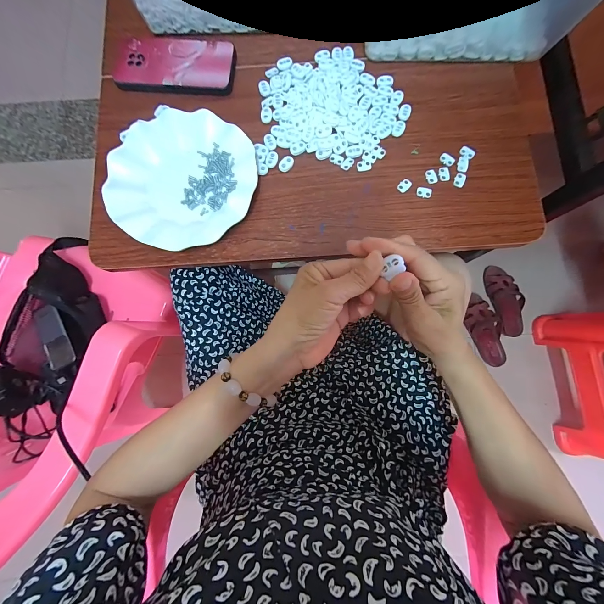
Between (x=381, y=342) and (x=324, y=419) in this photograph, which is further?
(x=381, y=342)

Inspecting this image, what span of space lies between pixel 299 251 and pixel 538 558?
0.360 meters

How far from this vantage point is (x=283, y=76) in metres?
0.380

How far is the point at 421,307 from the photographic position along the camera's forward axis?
23.2 centimetres

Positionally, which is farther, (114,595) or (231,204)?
(231,204)

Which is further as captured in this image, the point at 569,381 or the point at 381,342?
the point at 569,381

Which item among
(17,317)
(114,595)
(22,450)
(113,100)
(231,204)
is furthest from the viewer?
(17,317)

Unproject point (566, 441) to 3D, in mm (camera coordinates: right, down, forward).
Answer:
(769, 407, 789)

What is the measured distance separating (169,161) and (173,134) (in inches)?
1.53

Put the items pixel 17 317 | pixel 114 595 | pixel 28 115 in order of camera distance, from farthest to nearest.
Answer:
pixel 28 115 → pixel 17 317 → pixel 114 595

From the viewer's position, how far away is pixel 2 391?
19.67 inches

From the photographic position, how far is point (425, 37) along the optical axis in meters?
0.367

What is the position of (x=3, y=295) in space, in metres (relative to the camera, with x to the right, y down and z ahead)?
(-0.662, -0.014, 0.602)

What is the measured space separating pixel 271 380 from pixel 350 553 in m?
0.132

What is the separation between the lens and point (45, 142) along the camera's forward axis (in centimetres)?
103.4

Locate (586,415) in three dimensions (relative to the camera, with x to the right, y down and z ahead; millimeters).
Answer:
(756, 302, 719)

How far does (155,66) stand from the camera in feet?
1.278

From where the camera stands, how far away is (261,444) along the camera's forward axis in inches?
14.29

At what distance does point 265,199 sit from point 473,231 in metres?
0.272

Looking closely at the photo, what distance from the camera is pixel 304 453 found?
1.116ft

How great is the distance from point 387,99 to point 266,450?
50.7 cm

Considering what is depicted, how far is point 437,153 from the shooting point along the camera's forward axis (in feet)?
1.190

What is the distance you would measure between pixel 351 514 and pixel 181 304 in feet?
1.198
